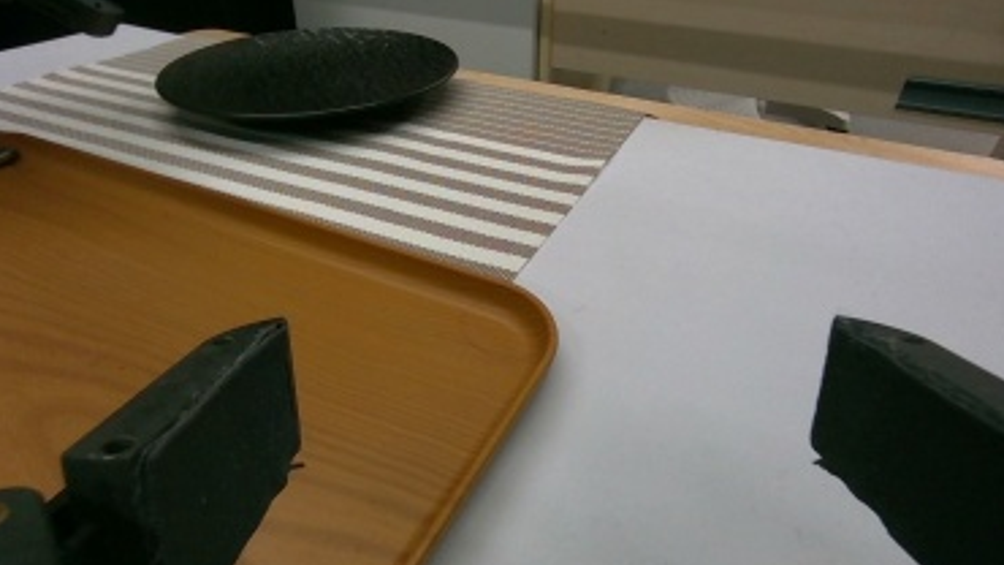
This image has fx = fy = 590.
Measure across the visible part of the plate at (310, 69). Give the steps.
Actual size ≈ 20.1 cm
Edges: (155, 87), (456, 65)
Size in pixels = √((456 - 155)² + (87 - 65)²) = 302 px
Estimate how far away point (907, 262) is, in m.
0.269
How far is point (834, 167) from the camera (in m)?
0.348
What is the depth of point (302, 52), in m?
0.474
